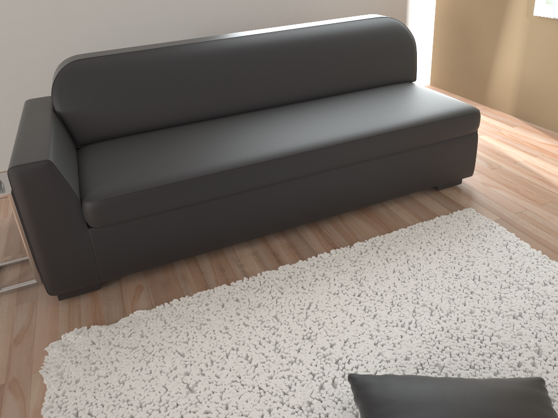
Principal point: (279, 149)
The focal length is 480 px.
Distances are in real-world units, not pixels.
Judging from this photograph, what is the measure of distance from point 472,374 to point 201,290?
1071 millimetres

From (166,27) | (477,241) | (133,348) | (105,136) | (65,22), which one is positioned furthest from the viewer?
(166,27)

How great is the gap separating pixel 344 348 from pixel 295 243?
685 mm

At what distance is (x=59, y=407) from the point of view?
1.53 meters

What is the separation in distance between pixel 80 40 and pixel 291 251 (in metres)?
2.02

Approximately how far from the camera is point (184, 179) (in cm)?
198

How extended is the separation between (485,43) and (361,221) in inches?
82.0

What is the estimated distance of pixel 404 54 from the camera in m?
2.93

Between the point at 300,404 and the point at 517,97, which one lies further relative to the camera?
the point at 517,97

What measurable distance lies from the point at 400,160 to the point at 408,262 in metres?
0.56

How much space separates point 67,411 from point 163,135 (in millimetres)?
1250

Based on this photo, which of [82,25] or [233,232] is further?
[82,25]

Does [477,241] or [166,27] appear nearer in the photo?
[477,241]

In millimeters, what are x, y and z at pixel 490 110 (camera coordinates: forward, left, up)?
(3725, -1640, 308)

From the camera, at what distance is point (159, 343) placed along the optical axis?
5.68 ft

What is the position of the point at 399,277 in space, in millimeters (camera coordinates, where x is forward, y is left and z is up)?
(1971, -496, -527)

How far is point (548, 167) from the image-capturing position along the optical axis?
2.82m

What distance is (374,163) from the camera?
2.36 m

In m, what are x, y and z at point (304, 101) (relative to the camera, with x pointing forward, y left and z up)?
(2.71, -0.15, 0.27)

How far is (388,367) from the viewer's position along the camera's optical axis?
158cm

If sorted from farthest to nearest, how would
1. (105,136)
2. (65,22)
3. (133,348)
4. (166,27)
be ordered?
(166,27) → (65,22) → (105,136) → (133,348)

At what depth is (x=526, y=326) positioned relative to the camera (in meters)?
1.70

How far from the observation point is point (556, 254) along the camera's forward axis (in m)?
2.10
